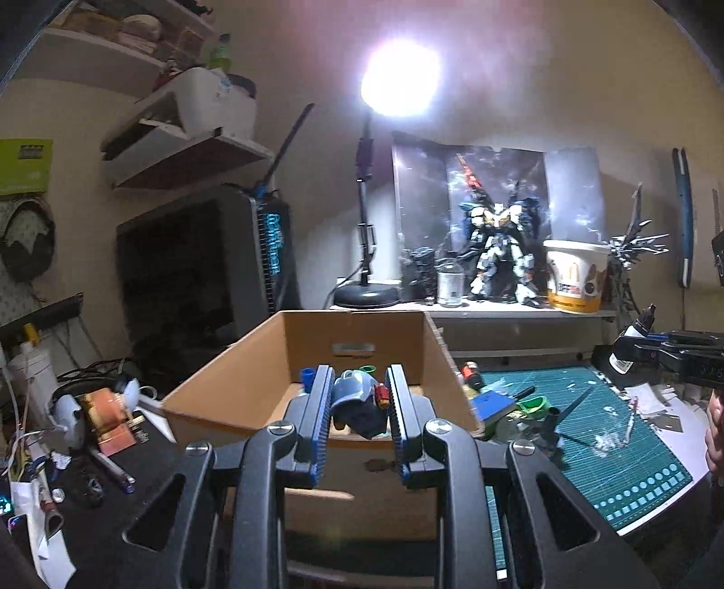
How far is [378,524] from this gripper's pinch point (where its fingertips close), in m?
0.179

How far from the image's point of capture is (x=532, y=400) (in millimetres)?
336

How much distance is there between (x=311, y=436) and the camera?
7.6 cm

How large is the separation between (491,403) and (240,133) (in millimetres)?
745

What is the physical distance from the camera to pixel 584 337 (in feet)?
1.846

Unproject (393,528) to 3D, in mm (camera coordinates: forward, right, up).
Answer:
(197, 30, -207)

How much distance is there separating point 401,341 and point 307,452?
44.1 centimetres

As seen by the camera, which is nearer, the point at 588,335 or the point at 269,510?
the point at 269,510

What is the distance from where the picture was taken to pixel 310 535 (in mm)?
212

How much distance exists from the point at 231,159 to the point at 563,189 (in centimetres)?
85.2

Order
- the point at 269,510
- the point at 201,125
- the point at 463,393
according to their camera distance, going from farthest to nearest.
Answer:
the point at 201,125 > the point at 463,393 > the point at 269,510

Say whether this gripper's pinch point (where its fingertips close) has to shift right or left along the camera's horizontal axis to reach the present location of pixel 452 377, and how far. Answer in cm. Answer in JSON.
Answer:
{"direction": "right", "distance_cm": 9.1}

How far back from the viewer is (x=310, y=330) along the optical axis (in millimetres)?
515

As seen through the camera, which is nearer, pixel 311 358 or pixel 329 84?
pixel 311 358

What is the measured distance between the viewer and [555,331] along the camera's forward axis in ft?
1.890

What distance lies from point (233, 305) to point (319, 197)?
13.98 inches

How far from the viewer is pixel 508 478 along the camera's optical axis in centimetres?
6.0

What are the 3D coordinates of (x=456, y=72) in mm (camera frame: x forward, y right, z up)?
(543, 266, 641)

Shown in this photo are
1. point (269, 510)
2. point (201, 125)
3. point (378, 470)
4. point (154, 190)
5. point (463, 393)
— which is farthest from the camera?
point (154, 190)

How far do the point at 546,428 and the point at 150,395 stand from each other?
0.805 m

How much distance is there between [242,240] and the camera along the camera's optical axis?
0.482 meters

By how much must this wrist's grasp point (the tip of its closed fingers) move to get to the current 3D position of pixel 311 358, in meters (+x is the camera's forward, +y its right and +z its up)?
(0.397, -0.096, -0.069)

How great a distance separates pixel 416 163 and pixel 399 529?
0.661 m

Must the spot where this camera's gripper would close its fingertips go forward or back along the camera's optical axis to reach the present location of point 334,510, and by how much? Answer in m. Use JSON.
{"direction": "forward", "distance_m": 0.065}

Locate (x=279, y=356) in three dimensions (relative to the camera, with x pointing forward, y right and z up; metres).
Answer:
(0.486, -0.148, -0.094)

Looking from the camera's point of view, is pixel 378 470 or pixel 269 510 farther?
pixel 378 470

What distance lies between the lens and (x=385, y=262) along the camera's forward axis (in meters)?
0.693
